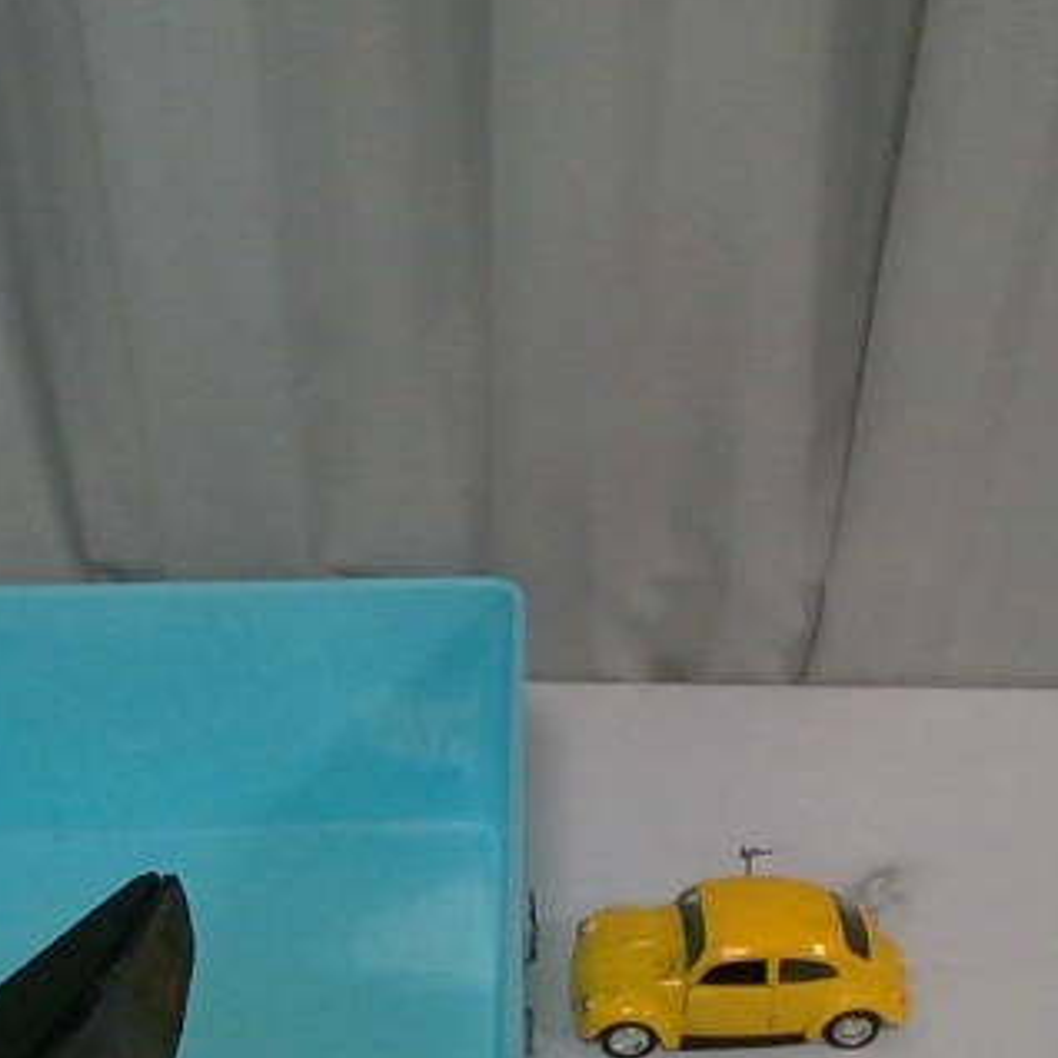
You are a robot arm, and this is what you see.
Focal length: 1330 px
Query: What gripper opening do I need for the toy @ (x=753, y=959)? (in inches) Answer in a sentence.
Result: A grasp on the toy @ (x=753, y=959) requires a jaw opening of about 1.9 inches.
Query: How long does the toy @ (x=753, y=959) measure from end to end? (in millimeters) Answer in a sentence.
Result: The estimate for the length of the toy @ (x=753, y=959) is 101 millimeters.
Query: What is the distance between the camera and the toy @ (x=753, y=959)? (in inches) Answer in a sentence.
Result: The z-distance from the camera to the toy @ (x=753, y=959) is 15.5 inches.
